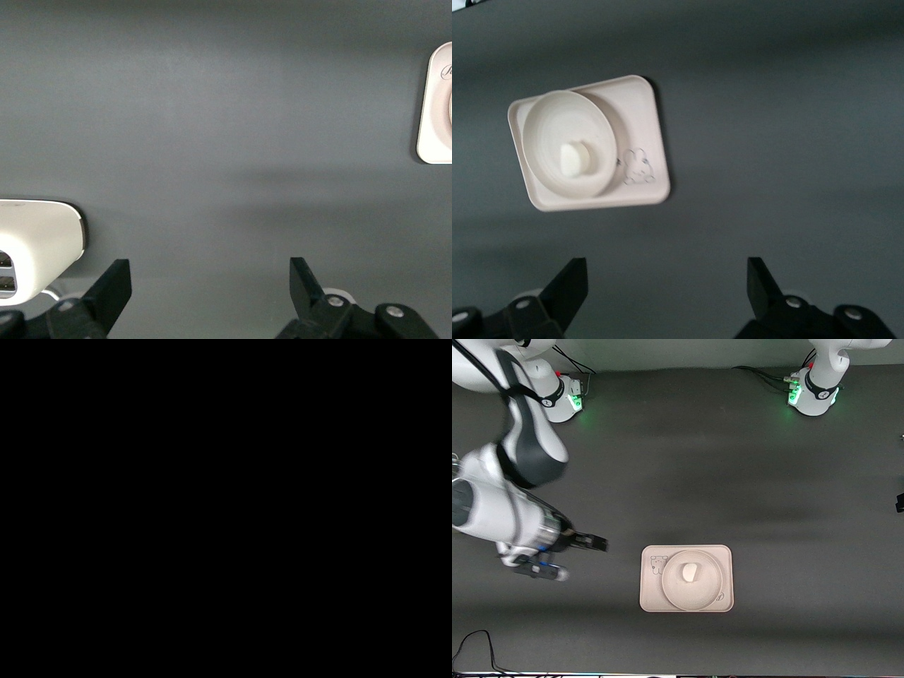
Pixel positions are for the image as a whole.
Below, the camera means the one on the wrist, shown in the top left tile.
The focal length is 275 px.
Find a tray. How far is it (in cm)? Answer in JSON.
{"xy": [438, 106], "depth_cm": 51.5}
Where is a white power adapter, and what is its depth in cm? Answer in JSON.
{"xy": [35, 236], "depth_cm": 44.5}
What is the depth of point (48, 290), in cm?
60.8
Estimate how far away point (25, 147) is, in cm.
54.7
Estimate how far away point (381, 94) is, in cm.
51.4
